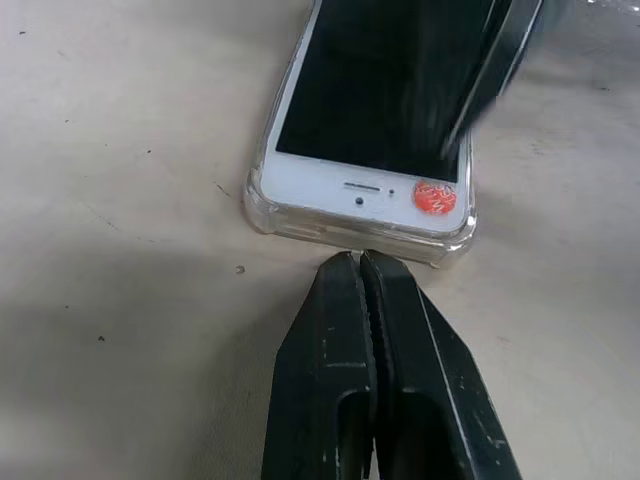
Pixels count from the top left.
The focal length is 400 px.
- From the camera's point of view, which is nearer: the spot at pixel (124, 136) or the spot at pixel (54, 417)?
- The spot at pixel (54, 417) is closer to the camera.
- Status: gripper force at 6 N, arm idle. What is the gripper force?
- The gripper force is 6 N.
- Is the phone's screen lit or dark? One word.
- Dark
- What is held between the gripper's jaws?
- Nothing
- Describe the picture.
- A white phone in a clear case with a round red sticker lies on a pale surface in front of a black gripper, with a blurred dark object over its upper right side.
